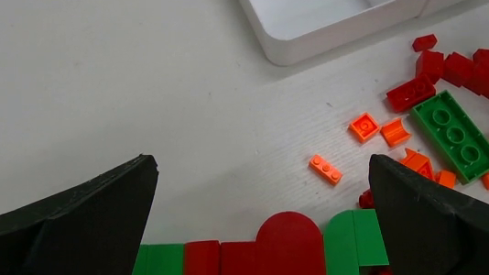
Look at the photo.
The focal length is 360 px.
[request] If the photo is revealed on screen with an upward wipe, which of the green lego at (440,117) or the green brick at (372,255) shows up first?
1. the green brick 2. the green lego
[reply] 1
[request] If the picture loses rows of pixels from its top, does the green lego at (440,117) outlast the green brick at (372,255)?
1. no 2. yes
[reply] 1
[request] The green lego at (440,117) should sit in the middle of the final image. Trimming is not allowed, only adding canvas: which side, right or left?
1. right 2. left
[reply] 1
